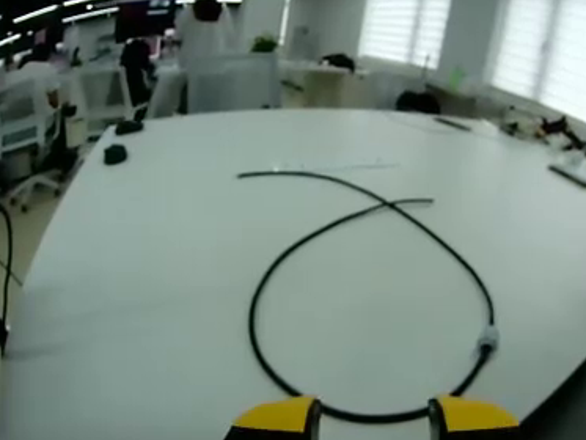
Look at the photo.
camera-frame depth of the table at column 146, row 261 The camera is 40.3 cm from the table at column 146, row 261.
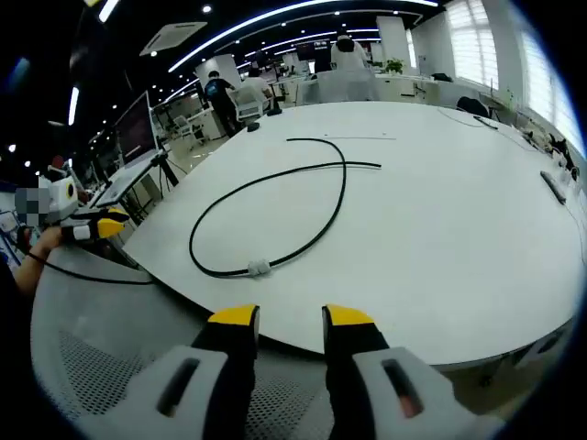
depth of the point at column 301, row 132 The camera is 67.5 cm from the point at column 301, row 132.
